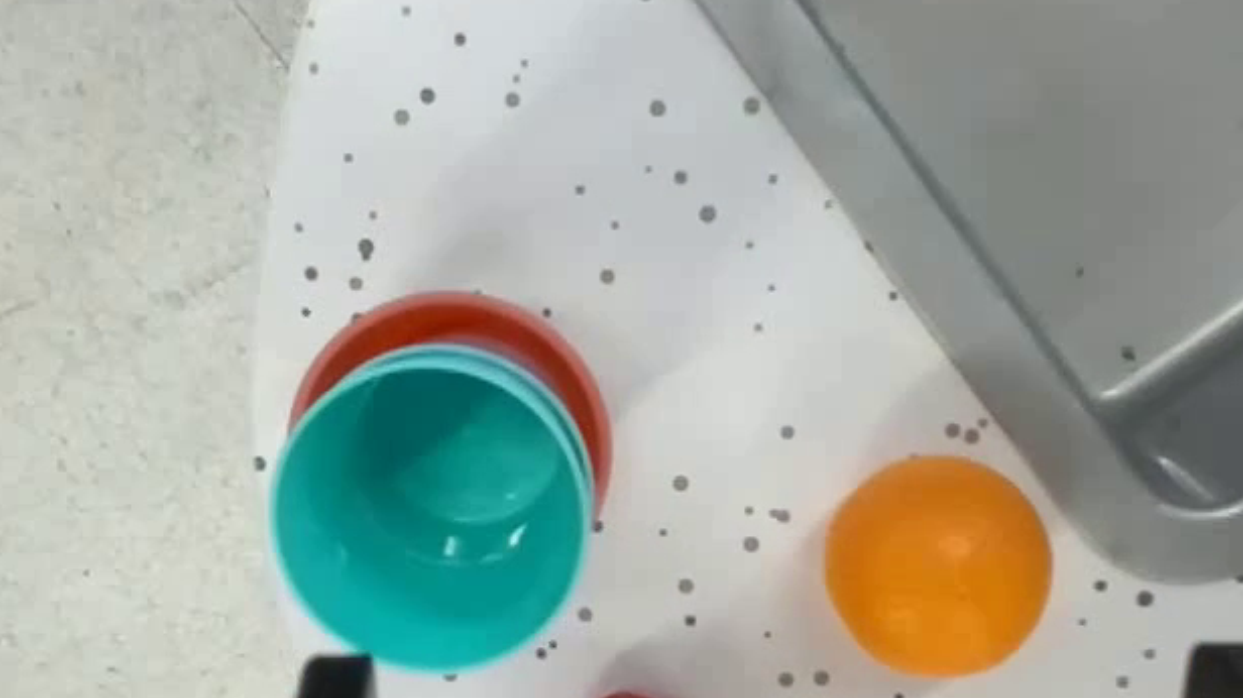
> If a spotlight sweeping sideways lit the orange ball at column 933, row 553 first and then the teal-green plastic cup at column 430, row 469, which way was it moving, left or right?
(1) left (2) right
(1)
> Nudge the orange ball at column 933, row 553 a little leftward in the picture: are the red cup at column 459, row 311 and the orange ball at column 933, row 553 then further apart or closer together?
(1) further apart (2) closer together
(2)
